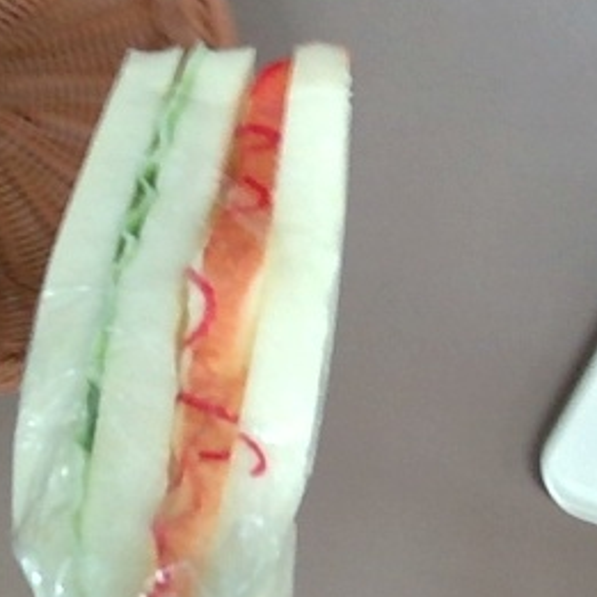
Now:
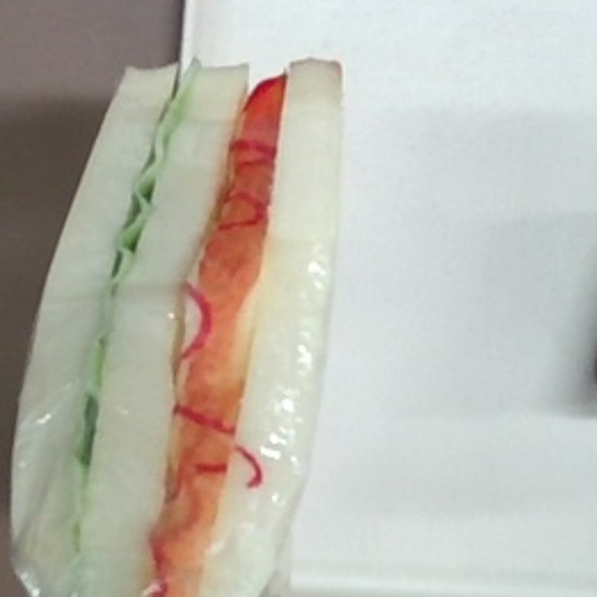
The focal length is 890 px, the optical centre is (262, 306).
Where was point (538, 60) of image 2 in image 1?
out of view
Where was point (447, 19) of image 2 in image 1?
out of view
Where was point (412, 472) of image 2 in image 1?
out of view
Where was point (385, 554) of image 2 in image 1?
out of view
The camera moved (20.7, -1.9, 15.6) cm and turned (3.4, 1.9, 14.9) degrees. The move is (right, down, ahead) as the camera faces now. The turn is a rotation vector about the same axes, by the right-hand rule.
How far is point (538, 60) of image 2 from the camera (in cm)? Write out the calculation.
Match in image 1: out of view, so can't triangulate
Depth by eye ≈ 30.5 cm
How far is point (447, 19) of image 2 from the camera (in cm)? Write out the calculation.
Match in image 1: out of view, so can't triangulate
Depth by eye ≈ 29.9 cm
